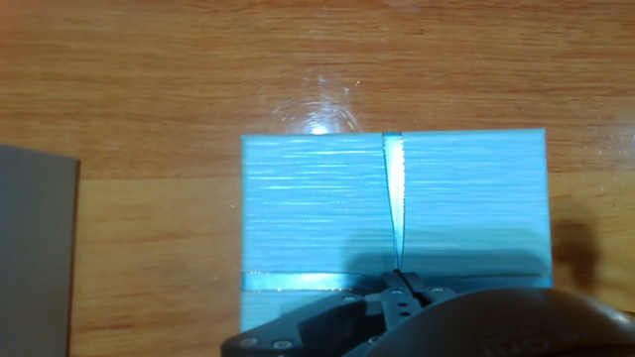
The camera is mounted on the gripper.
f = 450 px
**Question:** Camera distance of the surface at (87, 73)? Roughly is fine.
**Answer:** about 10 inches

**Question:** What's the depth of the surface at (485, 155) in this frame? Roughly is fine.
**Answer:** about 7 inches

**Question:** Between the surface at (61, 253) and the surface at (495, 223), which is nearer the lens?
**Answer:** the surface at (495, 223)

